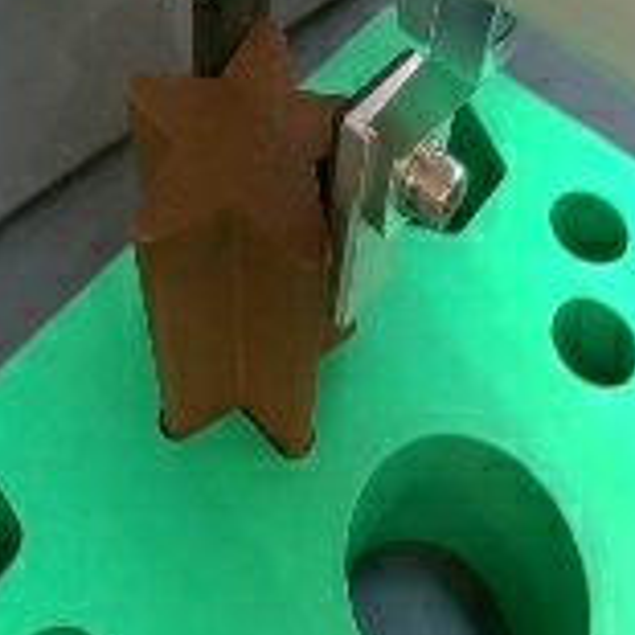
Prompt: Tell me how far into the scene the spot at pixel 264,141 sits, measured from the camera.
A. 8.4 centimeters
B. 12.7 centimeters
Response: B

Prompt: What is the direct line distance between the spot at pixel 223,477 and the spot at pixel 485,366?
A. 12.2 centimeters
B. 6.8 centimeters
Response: B

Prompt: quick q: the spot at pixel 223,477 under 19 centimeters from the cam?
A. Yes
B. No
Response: A

